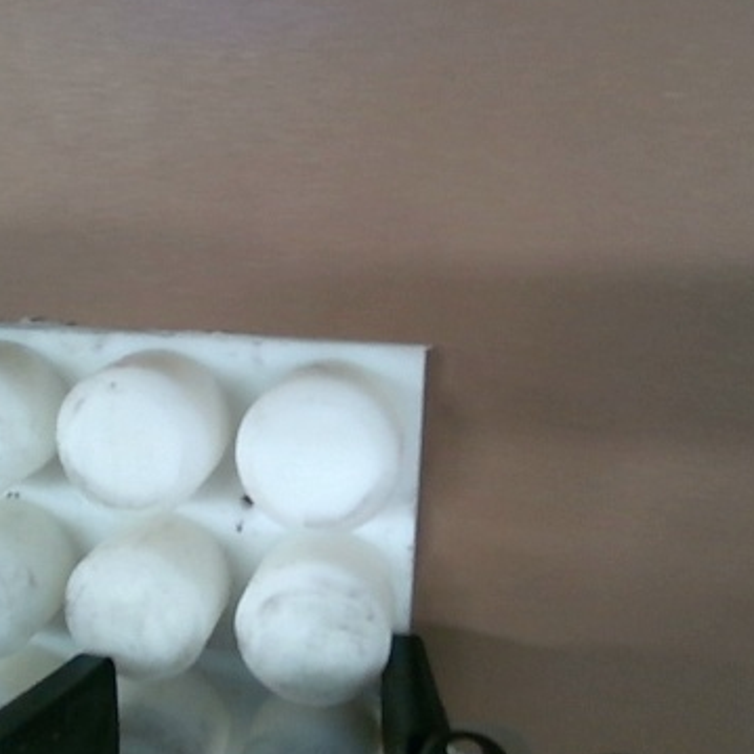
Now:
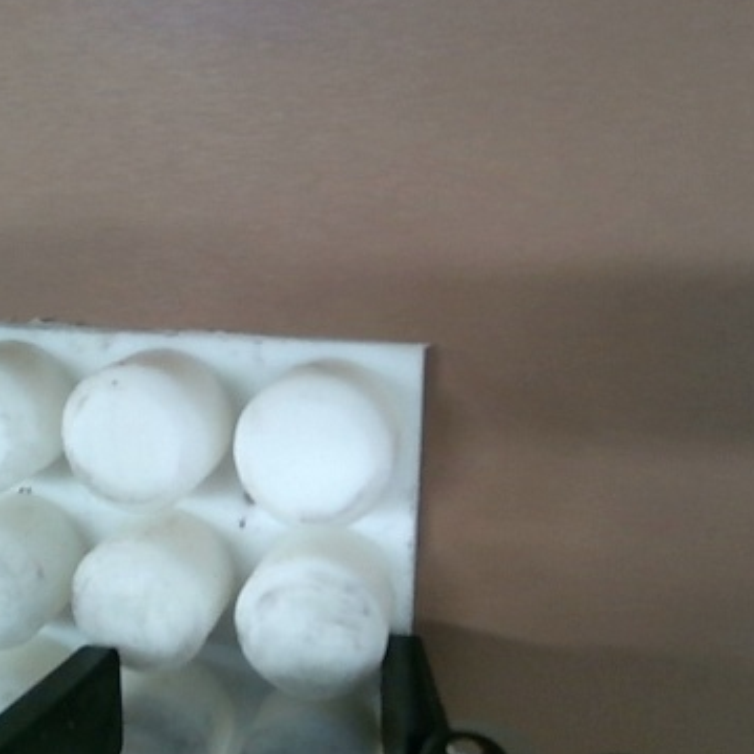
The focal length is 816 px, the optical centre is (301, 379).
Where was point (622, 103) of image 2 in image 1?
[25, 63]
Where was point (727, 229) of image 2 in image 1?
[115, 177]
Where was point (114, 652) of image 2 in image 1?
moved
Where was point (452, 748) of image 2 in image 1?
on the gripper
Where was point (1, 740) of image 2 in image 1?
on the gripper
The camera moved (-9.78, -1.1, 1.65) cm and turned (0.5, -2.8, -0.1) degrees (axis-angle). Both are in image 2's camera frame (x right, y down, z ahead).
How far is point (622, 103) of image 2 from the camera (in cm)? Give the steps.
Match in image 1: (25, 63)
Lens distortion: small
Without the rotation = (25, 63) rotated by (-0.5, 2.8, 0.1) degrees = (70, 75)
Shift in x = 70 - 622 = -552 px
Pixels from centre = 70 - 301 = -231 px
Depth = (focal length * move right - pixels from centre * move ahead) / shift = (816 * (-9.78) - (-231) * 1.65) / (-552) = (-7980.48 - (-381.15)) / (-552) = -7599.33 / (-552) = 13.8 cm
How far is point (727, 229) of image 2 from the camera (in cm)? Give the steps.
Match in image 1: (115, 177)
Lens distortion: small
Without the rotation = (115, 177) rotated by (-0.5, 2.8, 0.1) degrees = (157, 186)
Shift in x = 157 - 727 = -570 px
Pixels from centre = 157 - 301 = -144 px
Depth = (focal length * move right - pixels from centre * move ahead) / shift = (816 * (-9.78) - (-144) * 1.65) / (-570) = (-7980.48 - (-237.6)) / (-570) = -7742.88 / (-570) = 13.6 cm
